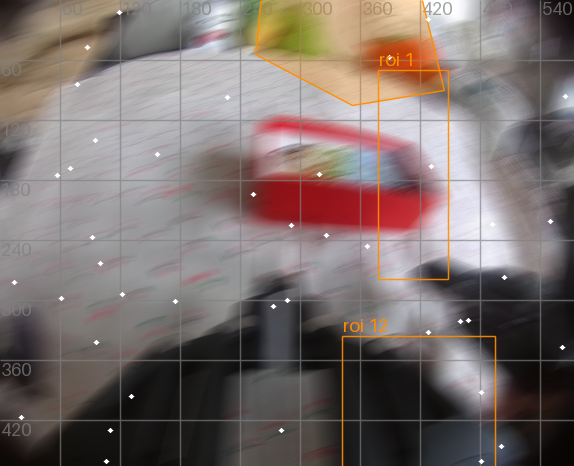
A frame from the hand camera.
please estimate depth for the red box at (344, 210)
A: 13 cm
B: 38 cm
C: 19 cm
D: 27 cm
C
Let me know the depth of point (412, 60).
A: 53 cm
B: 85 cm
A
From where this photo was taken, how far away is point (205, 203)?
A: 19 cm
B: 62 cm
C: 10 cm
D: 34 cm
A
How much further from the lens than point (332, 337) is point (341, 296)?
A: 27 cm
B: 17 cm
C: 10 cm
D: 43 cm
C
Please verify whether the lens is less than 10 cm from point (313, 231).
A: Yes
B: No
B
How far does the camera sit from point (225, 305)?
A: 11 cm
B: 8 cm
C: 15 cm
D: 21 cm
C
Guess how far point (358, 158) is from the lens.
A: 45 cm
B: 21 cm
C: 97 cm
B
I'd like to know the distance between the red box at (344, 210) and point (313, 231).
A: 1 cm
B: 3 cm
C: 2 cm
B
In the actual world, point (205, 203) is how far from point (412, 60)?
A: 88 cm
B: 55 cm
A
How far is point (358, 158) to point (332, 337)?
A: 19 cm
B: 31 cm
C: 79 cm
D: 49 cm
A
